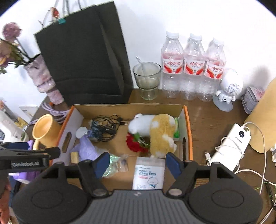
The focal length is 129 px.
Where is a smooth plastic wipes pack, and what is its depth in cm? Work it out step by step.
Location: (149, 174)
Opposite edges: (134, 172), (164, 176)
Size in the image = sqrt((164 - 134)^2 + (176 - 172)^2) = 30 px
Actual size ≈ 6.2 cm
Distance from the camera = focal length * actual size / size in the image = 129 * 6.2 / 30 = 26.7 cm
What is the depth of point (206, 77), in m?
0.316
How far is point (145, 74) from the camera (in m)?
0.390
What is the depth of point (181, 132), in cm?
31.2
